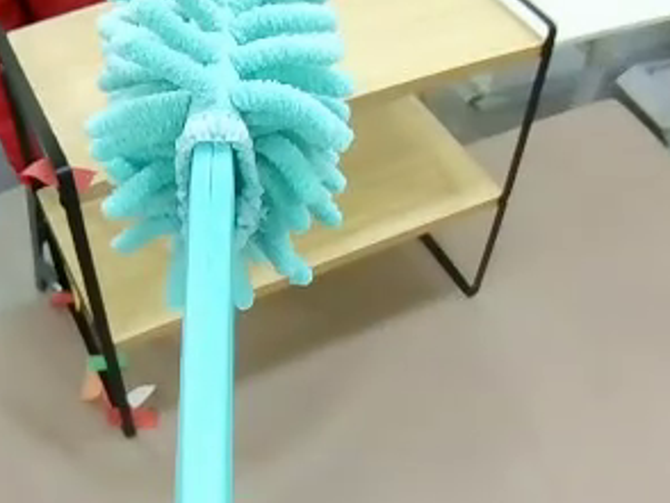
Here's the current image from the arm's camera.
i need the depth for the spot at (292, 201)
20.2 centimeters
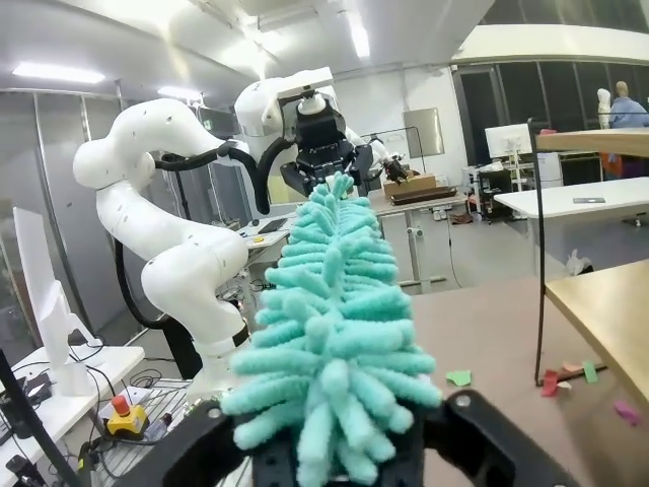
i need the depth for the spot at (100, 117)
308.6 centimeters
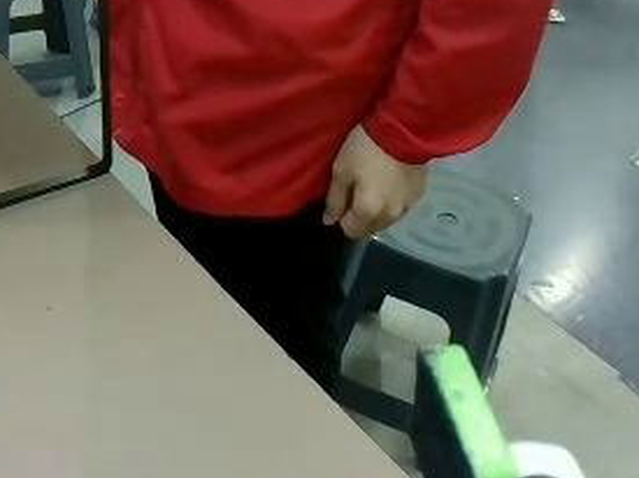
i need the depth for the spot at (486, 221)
136.4 centimeters
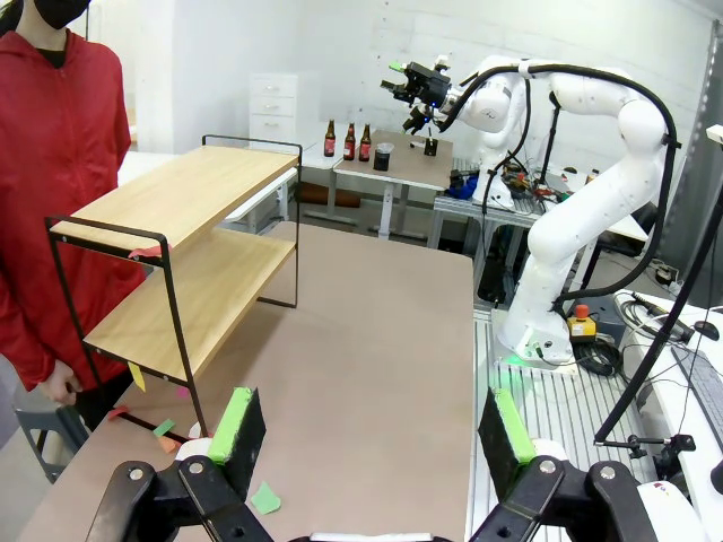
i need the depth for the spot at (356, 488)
54.0 centimeters
